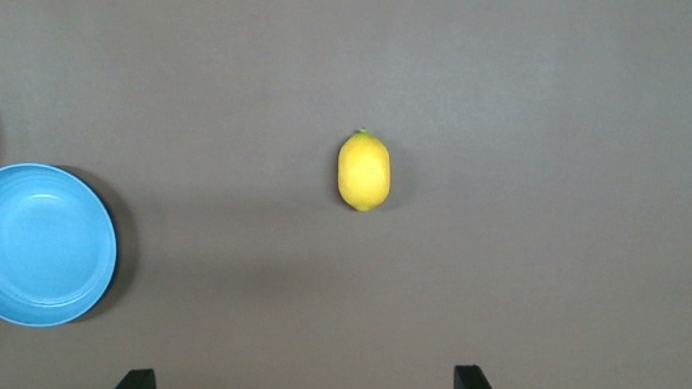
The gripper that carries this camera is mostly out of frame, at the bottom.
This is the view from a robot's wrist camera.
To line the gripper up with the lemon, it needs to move 42mm right.
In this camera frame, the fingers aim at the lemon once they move up.
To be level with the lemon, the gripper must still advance 390mm.
